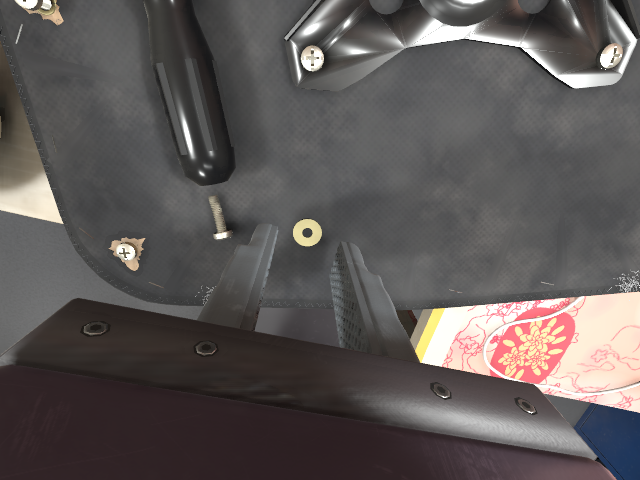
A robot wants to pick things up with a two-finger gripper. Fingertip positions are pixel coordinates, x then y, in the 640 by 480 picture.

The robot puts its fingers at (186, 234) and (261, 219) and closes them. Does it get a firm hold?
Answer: Yes

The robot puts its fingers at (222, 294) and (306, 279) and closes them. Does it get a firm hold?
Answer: No

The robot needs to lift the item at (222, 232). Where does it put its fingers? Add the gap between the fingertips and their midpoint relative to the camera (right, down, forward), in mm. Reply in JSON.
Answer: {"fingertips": [[178, 208], [262, 241]], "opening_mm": 53, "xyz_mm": [-60, -9, 198]}

